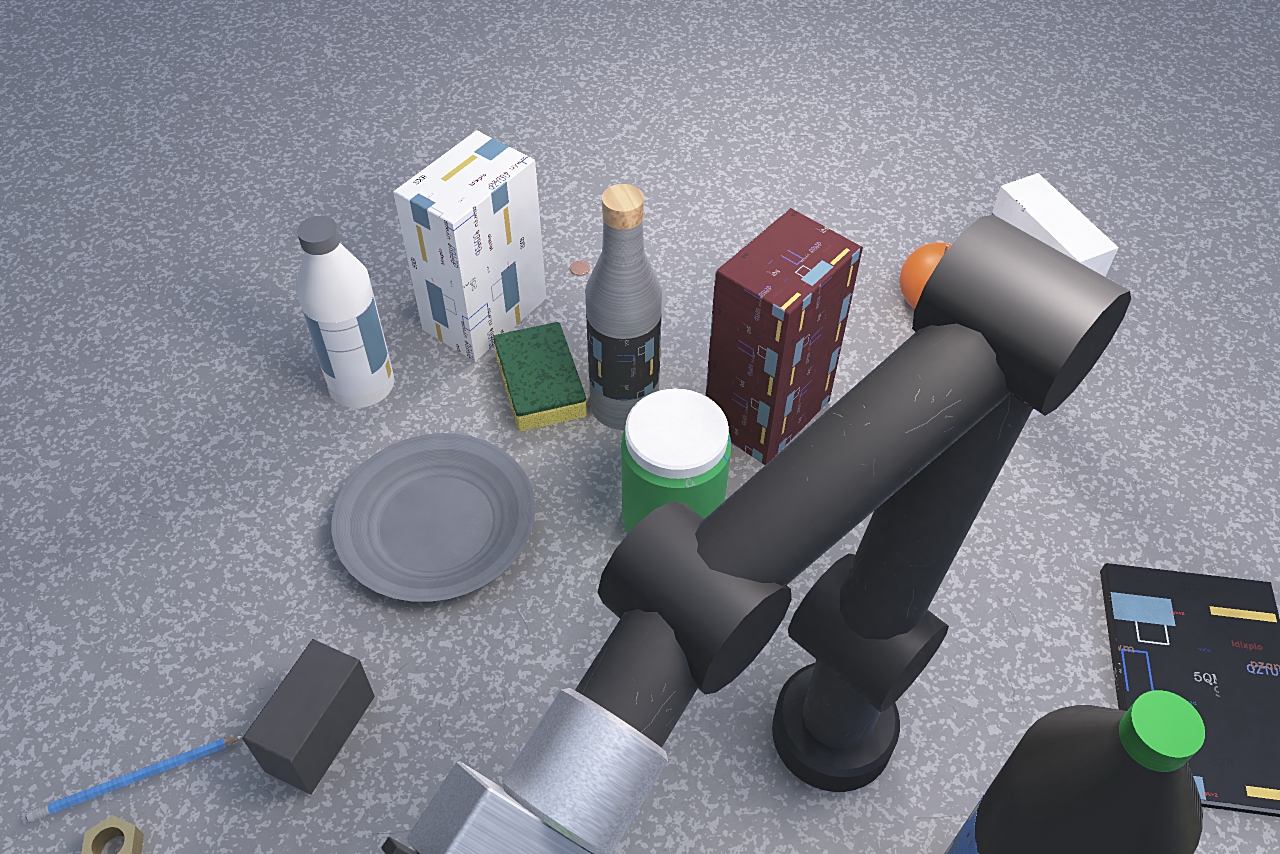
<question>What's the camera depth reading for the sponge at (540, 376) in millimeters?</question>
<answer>971 mm.</answer>
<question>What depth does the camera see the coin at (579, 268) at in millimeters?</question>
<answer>1089 mm.</answer>
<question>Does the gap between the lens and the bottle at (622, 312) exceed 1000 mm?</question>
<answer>No.</answer>
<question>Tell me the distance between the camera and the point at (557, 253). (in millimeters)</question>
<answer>1105 mm.</answer>
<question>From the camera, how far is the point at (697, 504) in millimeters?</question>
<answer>833 mm.</answer>
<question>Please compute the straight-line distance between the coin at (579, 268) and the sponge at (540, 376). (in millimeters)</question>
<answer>164 mm.</answer>
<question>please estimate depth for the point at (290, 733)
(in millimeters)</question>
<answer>736 mm.</answer>
